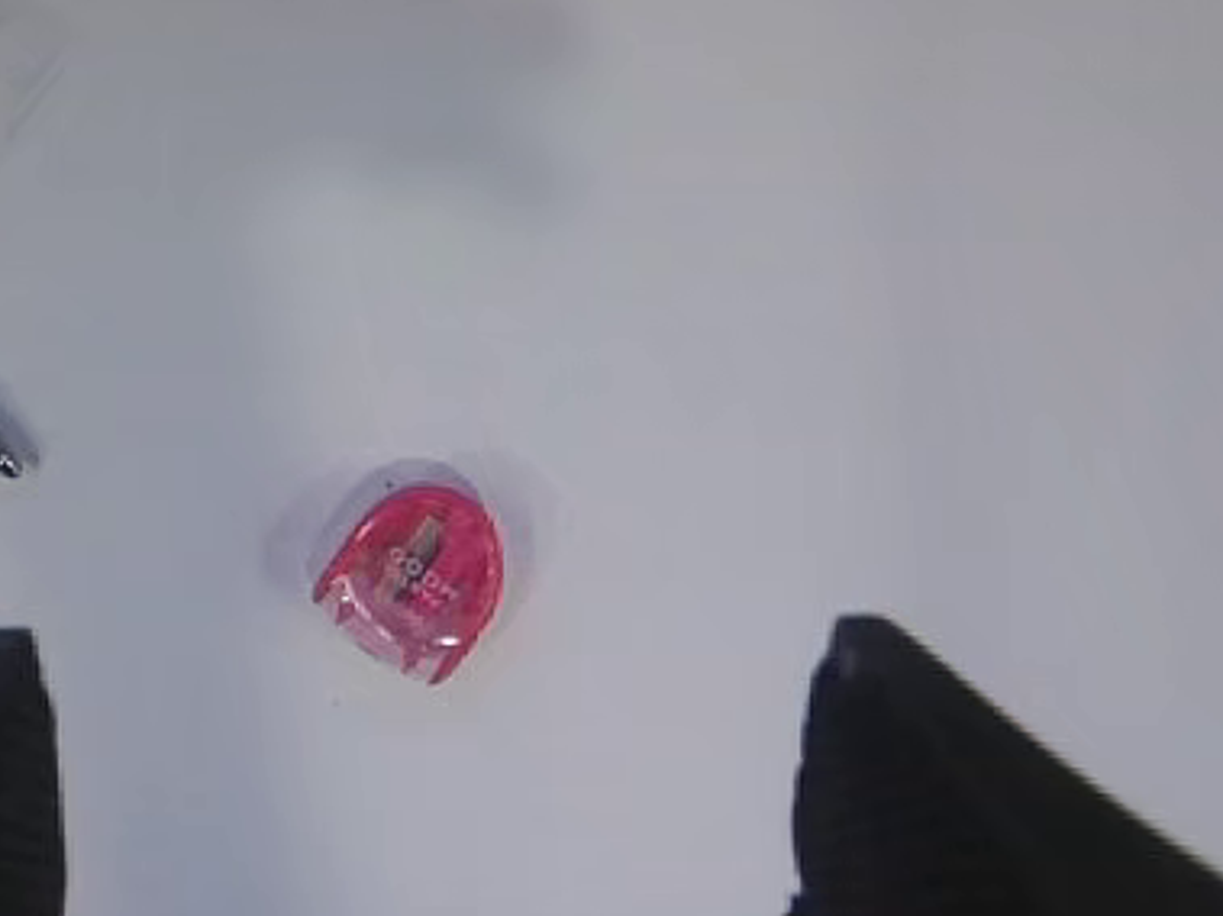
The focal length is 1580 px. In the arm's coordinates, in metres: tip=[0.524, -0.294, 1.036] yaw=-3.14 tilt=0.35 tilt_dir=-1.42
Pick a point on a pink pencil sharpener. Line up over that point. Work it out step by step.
Pink pencil sharpener: at (411, 572)
Where the gripper would land: (451, 360)
Error right in the picture ≈ -0.009 m
Error up in the picture ≈ -0.045 m
Picture right, in the arm's axes = (cos(yaw), sin(yaw)) = (cos(-3.14), sin(-3.14)) = (-1.000, -0.002)
Picture up, in the arm's axes = (-sin(yaw), cos(yaw)) = (0.002, -1.000)
Move = error right × picture right + error up × picture up = -0.009 × (-1.000, -0.002) + (-0.045) × (0.002, -1.000) = (0.009, 0.045) m
New position = tip + move = (0.524, -0.294) + (0.009, 0.045) = (0.533, -0.249) m
Distance to move = √(0.009² + 0.045²) = 0.046 m
Lined up before the move (within 0.02 m)? 0.046 ≥ 0.02, so no
